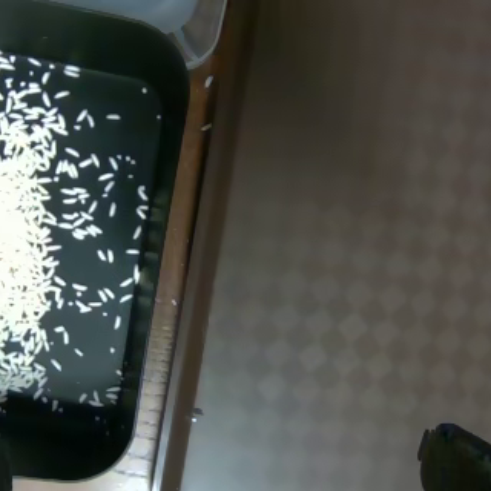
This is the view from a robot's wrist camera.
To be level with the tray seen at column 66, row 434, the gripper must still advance 10.8cm.
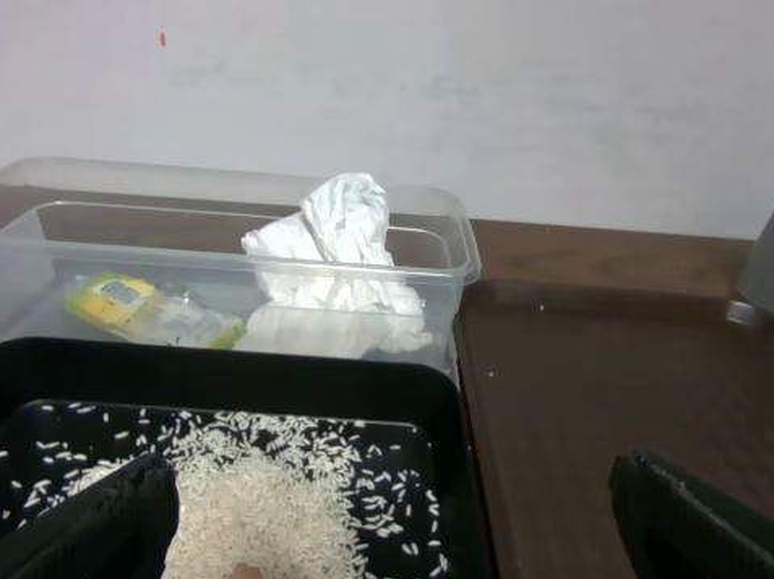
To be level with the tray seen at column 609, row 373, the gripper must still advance 25.7cm.
